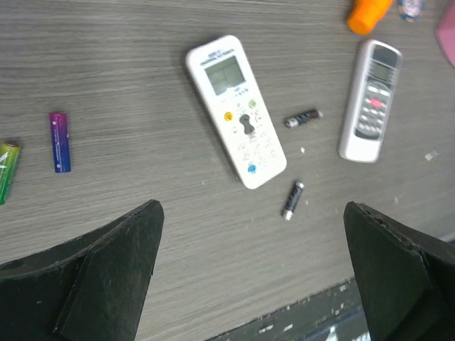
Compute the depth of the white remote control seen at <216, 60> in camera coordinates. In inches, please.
The white remote control seen at <216, 60> sits about 9.7 inches away.
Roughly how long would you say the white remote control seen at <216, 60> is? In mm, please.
Maybe 131 millimetres.
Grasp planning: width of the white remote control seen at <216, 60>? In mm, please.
I'd say 49 millimetres.
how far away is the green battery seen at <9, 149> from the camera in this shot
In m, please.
Maybe 0.205 metres.
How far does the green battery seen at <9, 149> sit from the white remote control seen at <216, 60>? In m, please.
Close to 0.158 metres.
